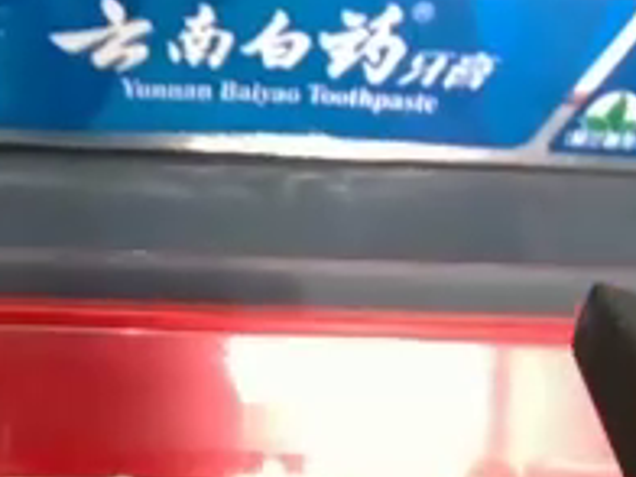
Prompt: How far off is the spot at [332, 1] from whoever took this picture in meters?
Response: About 0.219 m.

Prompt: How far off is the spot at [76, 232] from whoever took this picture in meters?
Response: About 0.207 m.

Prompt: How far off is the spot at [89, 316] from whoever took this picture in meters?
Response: About 0.200 m.

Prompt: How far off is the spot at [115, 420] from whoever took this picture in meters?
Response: About 0.207 m.

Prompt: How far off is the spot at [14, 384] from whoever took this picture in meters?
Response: About 0.201 m.

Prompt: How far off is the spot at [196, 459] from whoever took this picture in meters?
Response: About 0.213 m.

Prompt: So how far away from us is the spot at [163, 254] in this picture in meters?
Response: About 0.206 m.

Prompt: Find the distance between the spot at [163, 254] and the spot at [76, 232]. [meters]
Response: About 0.019 m.

